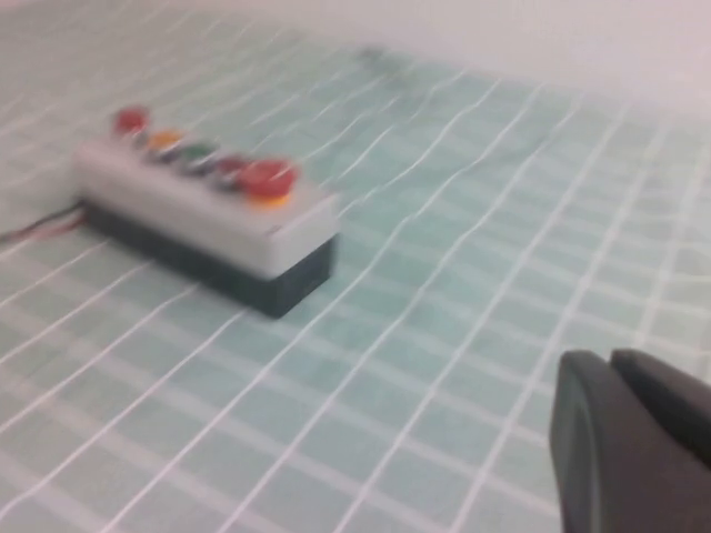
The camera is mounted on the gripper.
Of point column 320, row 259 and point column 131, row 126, point column 320, row 259 is lower.
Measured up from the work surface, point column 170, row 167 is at 5.7 cm.
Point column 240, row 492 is 0.0 cm above the work surface.
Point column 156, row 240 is 1.6 cm above the work surface.
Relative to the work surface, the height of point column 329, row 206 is 5.1 cm.
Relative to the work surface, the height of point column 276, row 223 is 5.3 cm.
